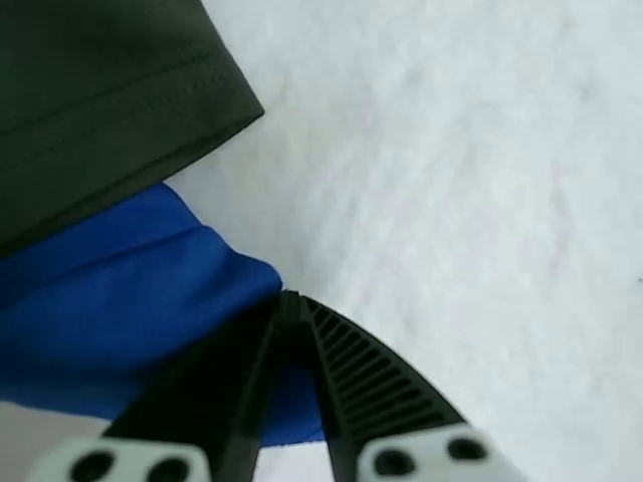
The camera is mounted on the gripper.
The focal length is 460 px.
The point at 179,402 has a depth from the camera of 88 mm.
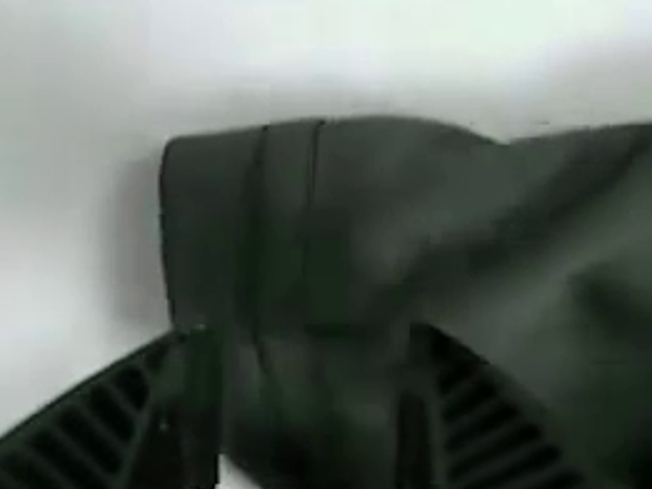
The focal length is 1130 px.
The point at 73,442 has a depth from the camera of 109 mm.
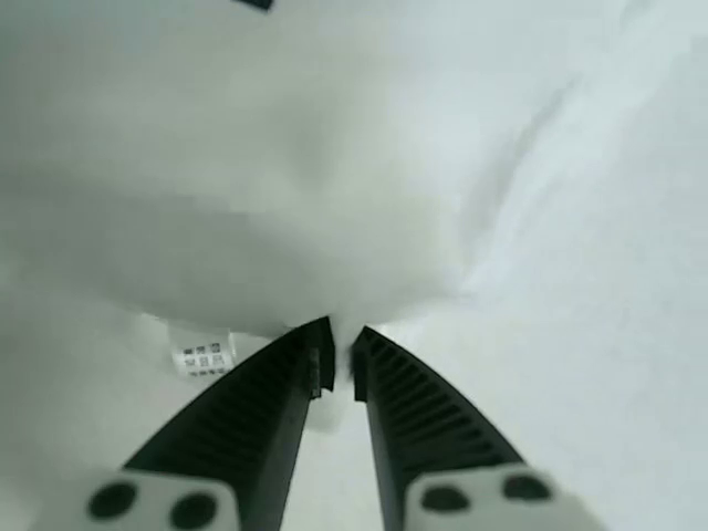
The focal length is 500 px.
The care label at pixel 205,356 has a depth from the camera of 162 mm.
